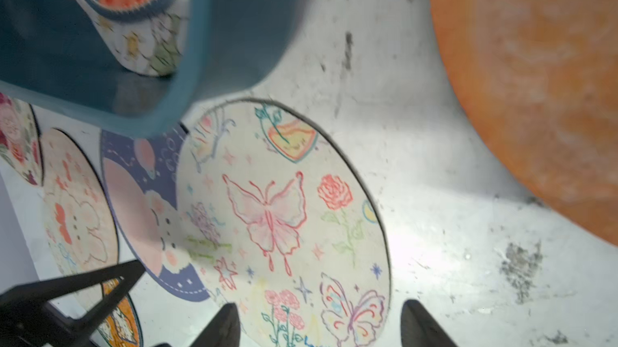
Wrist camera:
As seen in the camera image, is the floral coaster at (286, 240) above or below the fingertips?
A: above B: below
A: above
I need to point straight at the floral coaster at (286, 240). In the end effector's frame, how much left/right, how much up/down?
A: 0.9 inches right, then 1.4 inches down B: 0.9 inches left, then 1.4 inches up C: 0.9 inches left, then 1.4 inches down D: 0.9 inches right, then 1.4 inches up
C: 0.9 inches left, then 1.4 inches down
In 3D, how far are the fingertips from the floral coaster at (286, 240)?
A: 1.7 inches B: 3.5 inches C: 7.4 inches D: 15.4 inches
B: 3.5 inches
